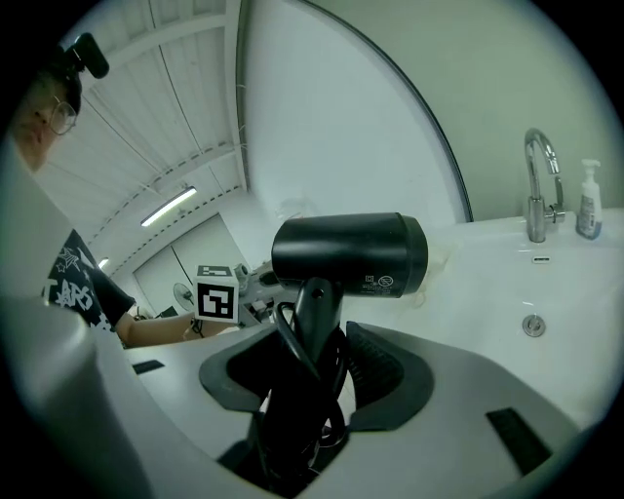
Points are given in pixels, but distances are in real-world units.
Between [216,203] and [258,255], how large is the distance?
197.0 centimetres

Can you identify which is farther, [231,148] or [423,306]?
[231,148]

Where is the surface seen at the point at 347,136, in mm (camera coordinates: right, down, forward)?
(155, -518, 570)

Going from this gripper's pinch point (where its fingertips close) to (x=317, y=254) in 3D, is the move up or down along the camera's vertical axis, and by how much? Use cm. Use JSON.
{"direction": "up", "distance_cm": 4.9}

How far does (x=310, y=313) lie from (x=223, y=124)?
2.708 metres

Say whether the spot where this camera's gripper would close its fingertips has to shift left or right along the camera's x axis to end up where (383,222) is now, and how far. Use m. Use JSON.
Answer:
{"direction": "right", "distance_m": 0.061}

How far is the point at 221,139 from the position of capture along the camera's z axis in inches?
72.47

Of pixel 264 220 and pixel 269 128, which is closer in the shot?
pixel 269 128

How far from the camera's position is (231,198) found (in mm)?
3783

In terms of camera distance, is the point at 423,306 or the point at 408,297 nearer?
the point at 423,306

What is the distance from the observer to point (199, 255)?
12.114 feet

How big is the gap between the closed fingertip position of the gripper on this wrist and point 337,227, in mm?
75

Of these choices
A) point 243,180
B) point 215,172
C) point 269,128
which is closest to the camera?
point 269,128

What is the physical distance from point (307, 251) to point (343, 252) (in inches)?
1.09

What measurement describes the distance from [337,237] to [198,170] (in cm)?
298.7

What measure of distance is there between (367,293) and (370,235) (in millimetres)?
47

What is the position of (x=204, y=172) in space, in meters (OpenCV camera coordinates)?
(-2.183, -1.536, 2.351)

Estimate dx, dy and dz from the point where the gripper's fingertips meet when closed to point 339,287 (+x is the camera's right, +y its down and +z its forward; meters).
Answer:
(0.027, -0.024, 0.004)

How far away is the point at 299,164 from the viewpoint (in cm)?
105.3

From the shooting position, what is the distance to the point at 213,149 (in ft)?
6.266

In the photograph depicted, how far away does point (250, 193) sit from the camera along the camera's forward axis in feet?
12.754

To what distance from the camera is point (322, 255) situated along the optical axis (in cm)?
11.1

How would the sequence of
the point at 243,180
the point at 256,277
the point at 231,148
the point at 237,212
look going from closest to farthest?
the point at 256,277, the point at 231,148, the point at 243,180, the point at 237,212

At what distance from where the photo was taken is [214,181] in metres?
2.868

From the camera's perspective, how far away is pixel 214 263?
12.492 feet

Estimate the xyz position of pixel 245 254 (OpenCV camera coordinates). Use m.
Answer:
(-1.937, 0.144, 3.953)

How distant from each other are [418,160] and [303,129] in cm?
73.2
